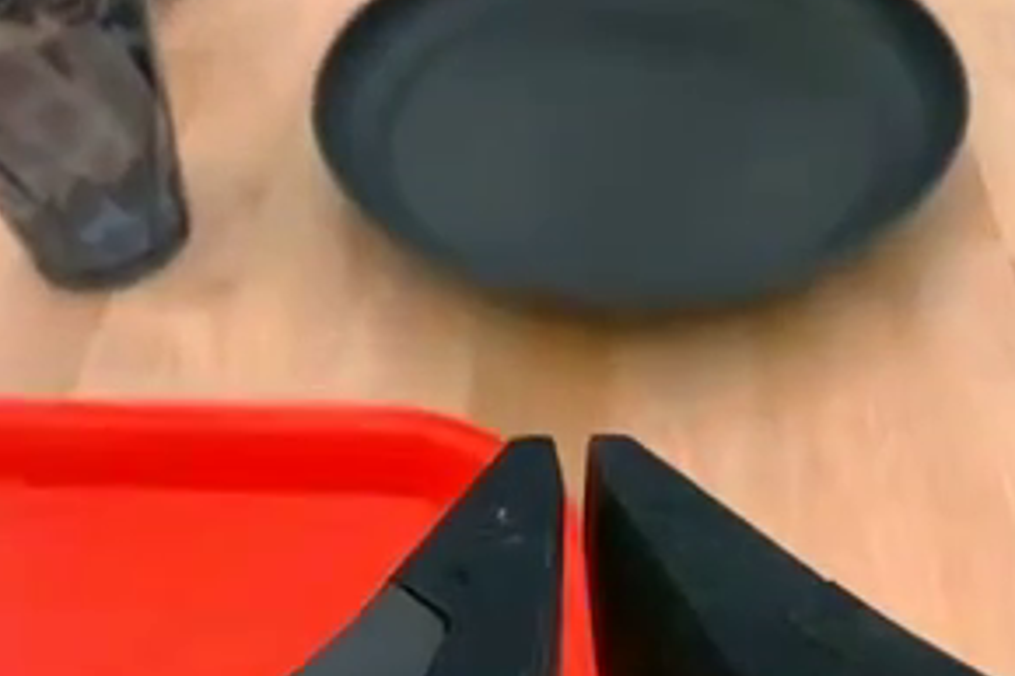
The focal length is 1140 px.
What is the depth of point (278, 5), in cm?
56.9
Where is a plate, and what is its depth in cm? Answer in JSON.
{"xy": [642, 106], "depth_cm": 47.0}
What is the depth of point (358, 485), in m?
0.35
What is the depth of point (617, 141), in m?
0.46
